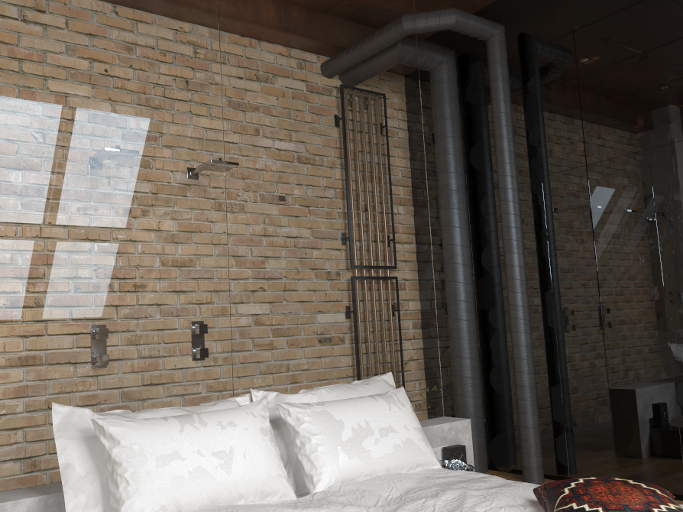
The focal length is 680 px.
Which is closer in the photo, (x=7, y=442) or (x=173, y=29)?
(x=7, y=442)

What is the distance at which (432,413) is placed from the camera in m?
4.00

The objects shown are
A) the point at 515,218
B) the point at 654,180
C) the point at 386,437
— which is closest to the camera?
the point at 386,437

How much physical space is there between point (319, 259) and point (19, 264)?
150 centimetres

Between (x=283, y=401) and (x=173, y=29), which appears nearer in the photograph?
(x=283, y=401)

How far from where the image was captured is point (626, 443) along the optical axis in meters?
4.09

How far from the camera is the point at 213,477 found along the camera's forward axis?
243 centimetres

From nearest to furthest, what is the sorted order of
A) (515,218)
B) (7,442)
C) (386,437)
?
(7,442)
(386,437)
(515,218)

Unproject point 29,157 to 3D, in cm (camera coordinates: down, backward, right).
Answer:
(-41, -279, -129)

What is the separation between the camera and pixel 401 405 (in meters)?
3.16

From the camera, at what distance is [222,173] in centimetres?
333

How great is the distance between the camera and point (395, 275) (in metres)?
3.96

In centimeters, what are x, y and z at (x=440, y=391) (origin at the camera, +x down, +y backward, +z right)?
(81, -406, 59)

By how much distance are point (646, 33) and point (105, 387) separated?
359 cm

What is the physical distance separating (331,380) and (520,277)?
1.60 metres

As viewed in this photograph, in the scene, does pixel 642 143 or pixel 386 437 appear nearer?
pixel 386 437

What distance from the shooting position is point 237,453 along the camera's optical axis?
2534 mm

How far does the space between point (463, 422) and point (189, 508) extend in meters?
1.93

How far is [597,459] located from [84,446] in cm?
315

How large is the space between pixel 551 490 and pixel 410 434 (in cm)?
96

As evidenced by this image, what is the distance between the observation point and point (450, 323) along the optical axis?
4.89m

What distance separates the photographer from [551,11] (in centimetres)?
458

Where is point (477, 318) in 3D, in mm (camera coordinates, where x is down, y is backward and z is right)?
(460, -5024, 1008)
